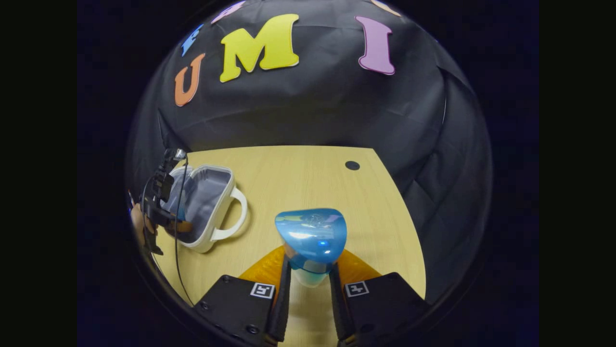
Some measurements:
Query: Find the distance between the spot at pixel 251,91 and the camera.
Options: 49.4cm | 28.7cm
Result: 49.4cm
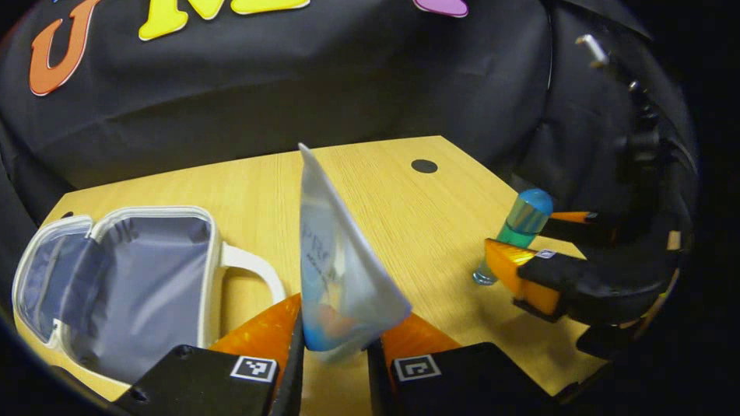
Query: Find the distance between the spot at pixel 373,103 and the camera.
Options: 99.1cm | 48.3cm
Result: 48.3cm
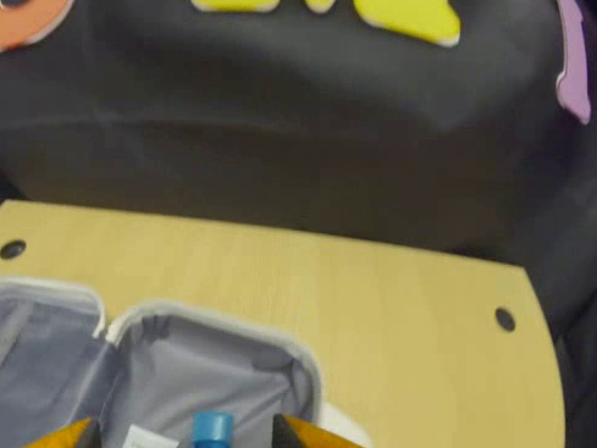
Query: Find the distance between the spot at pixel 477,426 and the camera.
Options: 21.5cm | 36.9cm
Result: 36.9cm
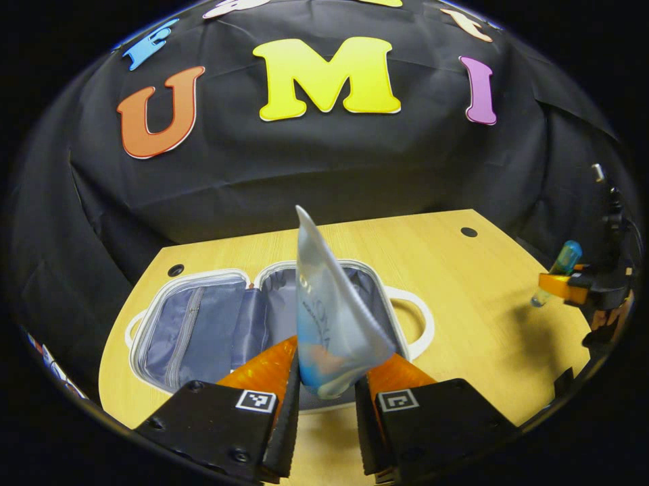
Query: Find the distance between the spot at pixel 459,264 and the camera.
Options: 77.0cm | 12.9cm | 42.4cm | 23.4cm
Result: 42.4cm
